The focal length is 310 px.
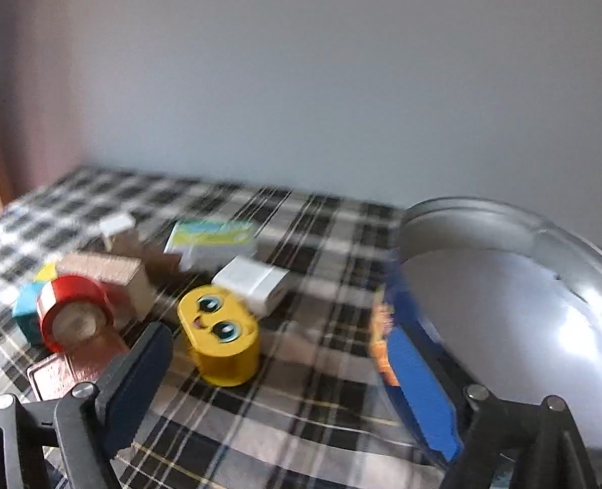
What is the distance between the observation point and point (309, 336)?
21.6 centimetres

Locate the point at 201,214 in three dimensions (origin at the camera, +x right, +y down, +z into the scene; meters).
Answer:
(-0.122, -0.037, 0.367)

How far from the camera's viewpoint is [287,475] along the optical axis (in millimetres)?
128

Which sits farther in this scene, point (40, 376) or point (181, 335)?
point (181, 335)

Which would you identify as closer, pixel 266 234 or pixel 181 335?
pixel 181 335

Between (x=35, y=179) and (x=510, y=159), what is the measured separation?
1027 millimetres

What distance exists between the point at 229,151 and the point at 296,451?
0.400 meters

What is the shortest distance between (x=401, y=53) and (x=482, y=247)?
24.8 cm

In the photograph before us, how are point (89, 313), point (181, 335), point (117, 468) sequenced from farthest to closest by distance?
point (181, 335) > point (89, 313) > point (117, 468)

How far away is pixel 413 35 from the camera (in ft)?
0.964

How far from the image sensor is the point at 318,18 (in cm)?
31.2

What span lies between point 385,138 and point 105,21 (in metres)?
0.518

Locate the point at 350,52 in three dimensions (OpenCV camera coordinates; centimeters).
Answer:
(6.6, -23.6, 32.7)

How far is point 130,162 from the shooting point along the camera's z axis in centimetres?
49.0

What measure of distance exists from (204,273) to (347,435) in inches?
7.21

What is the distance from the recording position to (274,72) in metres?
0.363

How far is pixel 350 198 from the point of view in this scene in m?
0.425

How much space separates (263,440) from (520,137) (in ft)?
1.409

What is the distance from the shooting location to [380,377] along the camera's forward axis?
0.186 m

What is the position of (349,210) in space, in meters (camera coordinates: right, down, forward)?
(0.064, -0.044, 0.398)

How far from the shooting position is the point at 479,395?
6.6cm

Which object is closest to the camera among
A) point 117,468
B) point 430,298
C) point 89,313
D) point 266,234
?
point 117,468

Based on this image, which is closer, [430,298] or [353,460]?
[353,460]
